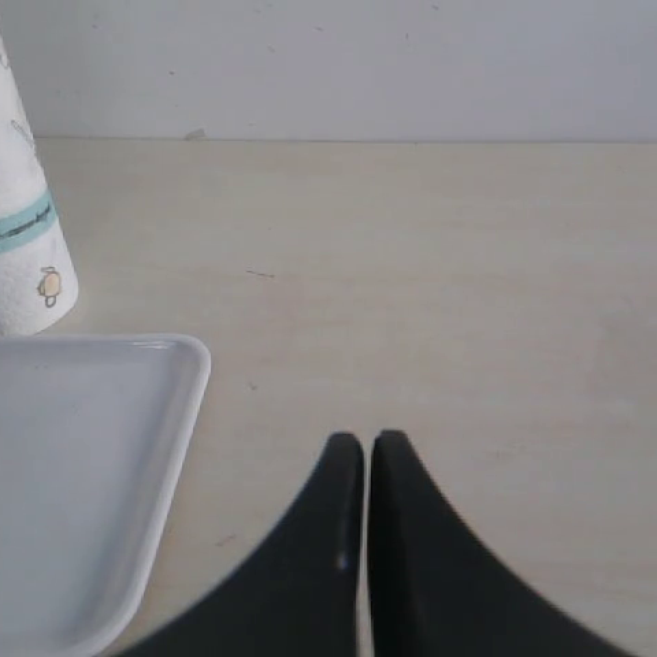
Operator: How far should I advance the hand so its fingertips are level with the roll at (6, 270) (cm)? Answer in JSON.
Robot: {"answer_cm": 27.9}
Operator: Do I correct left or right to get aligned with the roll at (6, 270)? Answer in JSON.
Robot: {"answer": "left"}
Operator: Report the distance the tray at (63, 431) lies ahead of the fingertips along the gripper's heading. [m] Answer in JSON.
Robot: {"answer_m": 0.210}
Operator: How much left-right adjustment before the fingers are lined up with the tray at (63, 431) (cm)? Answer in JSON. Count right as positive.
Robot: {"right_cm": -15.9}
